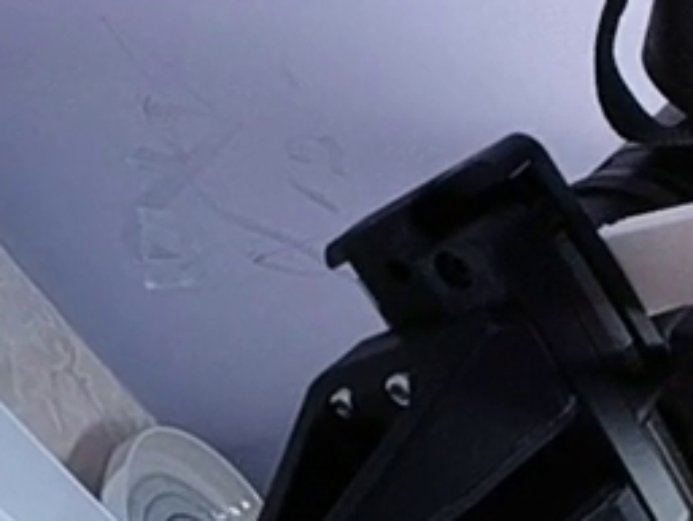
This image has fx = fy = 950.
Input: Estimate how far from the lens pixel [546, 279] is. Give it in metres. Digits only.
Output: 0.165
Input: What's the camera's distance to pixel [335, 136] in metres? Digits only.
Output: 0.601
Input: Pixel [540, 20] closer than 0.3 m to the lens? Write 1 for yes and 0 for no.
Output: 0
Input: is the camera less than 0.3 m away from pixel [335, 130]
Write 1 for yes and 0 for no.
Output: 0
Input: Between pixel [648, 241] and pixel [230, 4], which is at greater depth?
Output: pixel [230, 4]
